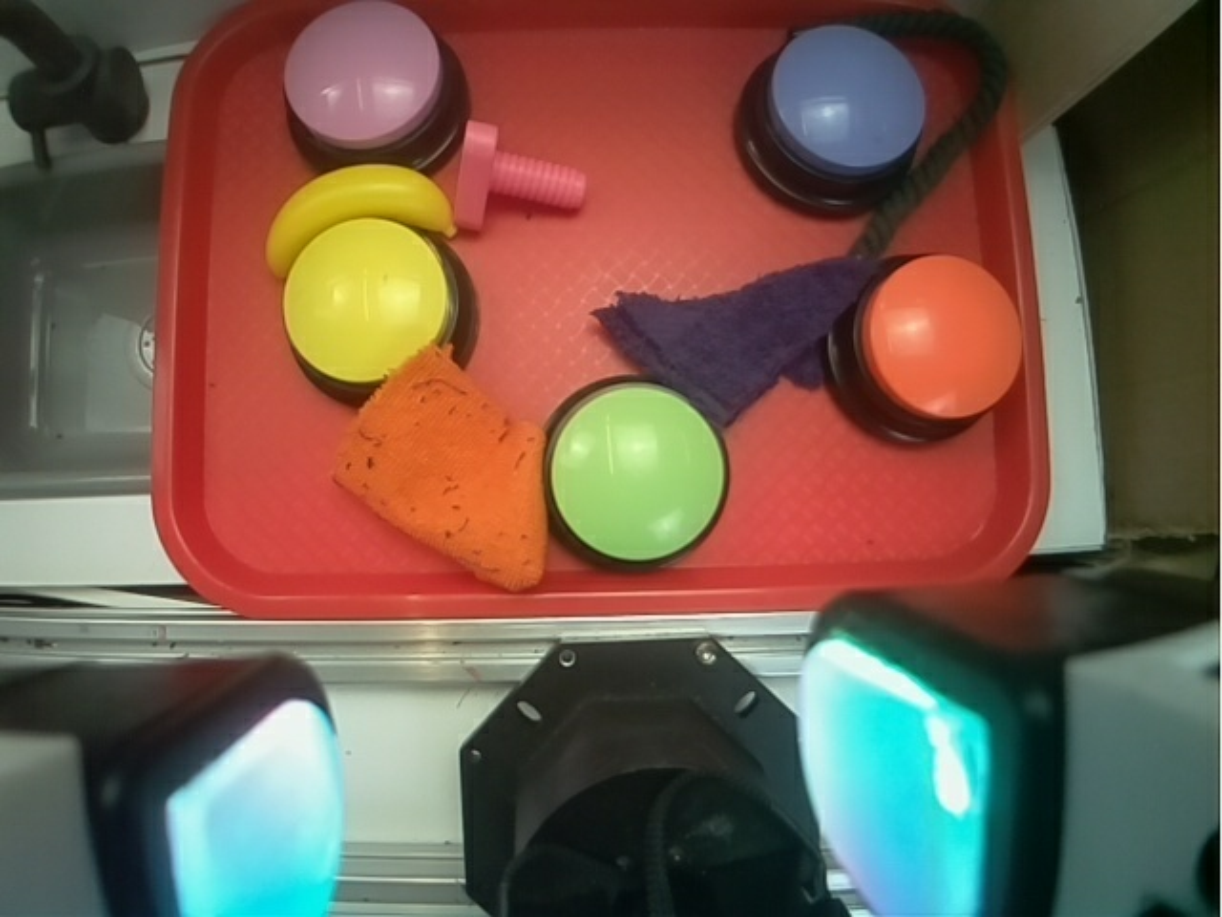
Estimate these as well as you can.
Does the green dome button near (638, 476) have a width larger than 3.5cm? yes
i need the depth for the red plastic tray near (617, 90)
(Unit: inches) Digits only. 11.8
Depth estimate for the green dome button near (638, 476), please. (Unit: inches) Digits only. 10.1
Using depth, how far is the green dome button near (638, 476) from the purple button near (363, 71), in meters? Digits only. 0.212
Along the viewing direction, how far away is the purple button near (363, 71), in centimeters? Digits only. 26.4
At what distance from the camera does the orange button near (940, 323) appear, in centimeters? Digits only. 25.9
